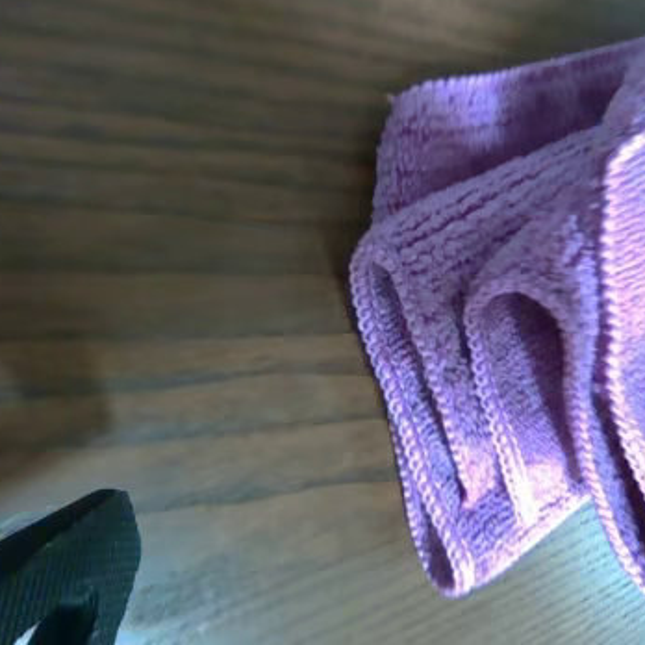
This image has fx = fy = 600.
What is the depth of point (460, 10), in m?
0.15
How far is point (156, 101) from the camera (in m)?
0.11
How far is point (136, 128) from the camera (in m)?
0.11
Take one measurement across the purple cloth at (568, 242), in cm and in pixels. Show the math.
Physical span: about 12.5 cm
Edge pixels: (537, 64), (627, 569)
Apparent span = sqrt((627 - 537)^2 + (569 - 64)^2) = 513 px
